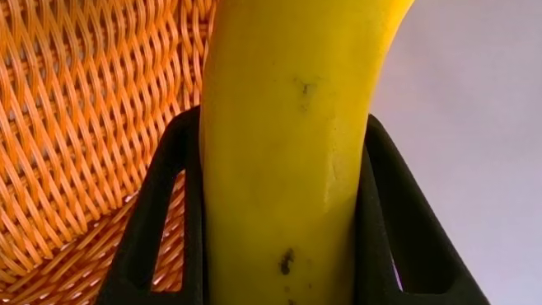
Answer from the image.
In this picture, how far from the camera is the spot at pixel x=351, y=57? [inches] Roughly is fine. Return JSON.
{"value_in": 3}

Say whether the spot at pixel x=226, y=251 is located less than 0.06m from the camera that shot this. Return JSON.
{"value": false}

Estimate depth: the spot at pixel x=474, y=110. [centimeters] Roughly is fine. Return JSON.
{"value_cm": 38}

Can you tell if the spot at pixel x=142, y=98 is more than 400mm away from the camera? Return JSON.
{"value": false}

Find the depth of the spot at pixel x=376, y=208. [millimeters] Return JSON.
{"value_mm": 93}

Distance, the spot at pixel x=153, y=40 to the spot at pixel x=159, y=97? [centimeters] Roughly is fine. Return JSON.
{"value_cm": 3}

